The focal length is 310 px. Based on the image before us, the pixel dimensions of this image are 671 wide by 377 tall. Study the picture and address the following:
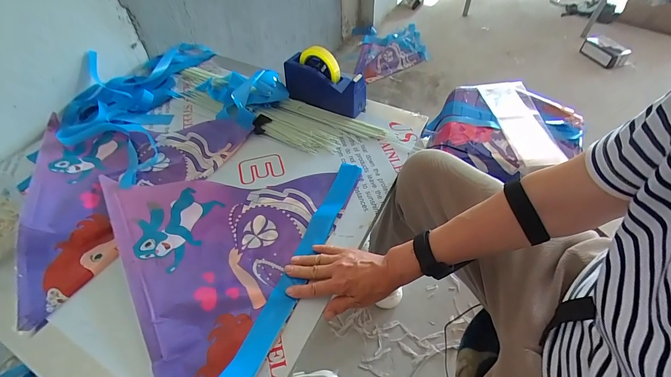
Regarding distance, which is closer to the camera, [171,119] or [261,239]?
[261,239]

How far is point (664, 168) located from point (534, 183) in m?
0.129

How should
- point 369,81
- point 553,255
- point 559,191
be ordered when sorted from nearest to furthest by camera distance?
point 559,191
point 553,255
point 369,81

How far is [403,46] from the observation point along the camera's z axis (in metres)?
1.943

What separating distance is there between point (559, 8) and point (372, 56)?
1.459 metres

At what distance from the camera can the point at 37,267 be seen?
500 mm

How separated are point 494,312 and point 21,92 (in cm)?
100.2

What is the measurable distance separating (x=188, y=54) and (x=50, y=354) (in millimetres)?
823

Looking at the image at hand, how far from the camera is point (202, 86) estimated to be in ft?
2.765

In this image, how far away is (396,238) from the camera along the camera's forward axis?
2.344 ft

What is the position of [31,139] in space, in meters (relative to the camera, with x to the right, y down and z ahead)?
(-0.699, -0.113, 0.720)

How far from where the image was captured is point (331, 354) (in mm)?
851

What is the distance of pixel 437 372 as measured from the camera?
32.41 inches

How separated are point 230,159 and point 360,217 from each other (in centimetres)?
31.6

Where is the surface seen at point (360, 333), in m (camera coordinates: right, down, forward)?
(0.070, 0.410, 0.889)

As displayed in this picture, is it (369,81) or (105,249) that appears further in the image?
(369,81)

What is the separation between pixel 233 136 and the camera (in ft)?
2.306

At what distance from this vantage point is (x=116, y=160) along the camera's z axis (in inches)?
27.16

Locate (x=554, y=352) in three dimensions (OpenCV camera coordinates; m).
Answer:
(0.227, 0.171, 0.325)

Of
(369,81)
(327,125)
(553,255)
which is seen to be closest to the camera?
(553,255)

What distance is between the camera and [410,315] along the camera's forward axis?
0.913 m

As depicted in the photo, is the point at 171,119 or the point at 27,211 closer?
the point at 27,211

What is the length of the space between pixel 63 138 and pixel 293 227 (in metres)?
0.576
